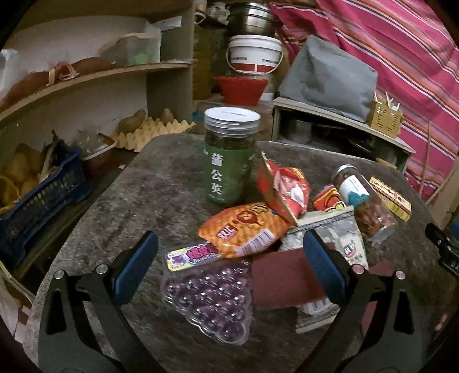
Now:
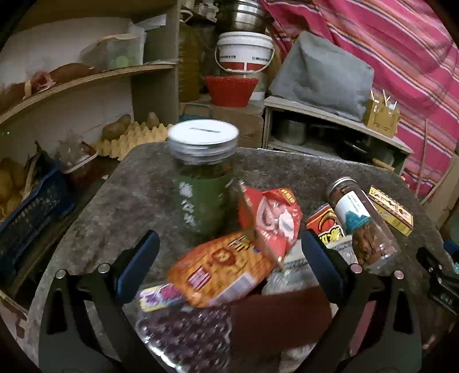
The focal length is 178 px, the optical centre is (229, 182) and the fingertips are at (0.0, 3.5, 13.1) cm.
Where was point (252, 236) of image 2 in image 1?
[272, 197]
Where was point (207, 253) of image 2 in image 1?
[232, 214]
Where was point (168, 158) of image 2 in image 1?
[189, 145]
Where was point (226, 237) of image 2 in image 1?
[247, 204]
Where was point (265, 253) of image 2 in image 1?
[282, 212]
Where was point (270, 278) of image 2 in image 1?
[285, 239]
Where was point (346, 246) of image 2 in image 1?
[348, 215]
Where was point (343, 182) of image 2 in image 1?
[346, 168]
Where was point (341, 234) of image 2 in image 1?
[344, 207]
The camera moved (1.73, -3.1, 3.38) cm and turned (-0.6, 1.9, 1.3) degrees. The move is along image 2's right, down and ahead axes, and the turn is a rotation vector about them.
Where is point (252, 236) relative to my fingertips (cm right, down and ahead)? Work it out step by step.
In image 1: (272, 197)
Lens distortion: small
With the camera's turn undone = (272, 197) rotated by (0.6, -1.9, -1.3) degrees = (266, 194)
Disparity in y = 194 − 236 = -42 px
Pixels from centre = 194 − 182 = 12 px
Depth = (focal length × move down − pixels from centre × move ahead) ÷ disparity = (178 × (-3.1) − 12 × 3.38) ÷ (-42) = (-551.8 − 40.56) ÷ (-42) = -592.36 ÷ (-42) = 14.1 cm
Right of the camera = (x − centre x) × depth ÷ focal length = (252 − 229) × 14.1 ÷ 178 = 1.8 cm
Down from the camera = (y − centre y) × depth ÷ focal length = (236 − 182) × 14.1 ÷ 178 = 4.3 cm
From the fingertips = (right, down, depth) − fingertips = (1.8, 4.3, 14.1) − (0.0, 3.5, 13.1) = (1.8, 0.8, 1.0) cm
If I closed now, would that point be between the fingertips? maybe
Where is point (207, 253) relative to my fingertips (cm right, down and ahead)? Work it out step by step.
In image 1: (232, 214)
Lens distortion: too large to triangulate
Depth by eye ≈ 14.4 cm
Right of the camera ≈ -1.9 cm
Down from the camera ≈ 6.1 cm
From the fingertips = (right, down, depth) − fingertips = (-1.9, 6.1, 14.4) − (0.0, 3.5, 13.1) = (-1.9, 2.6, 1.3) cm
If I closed now, would that point be between the fingertips? no
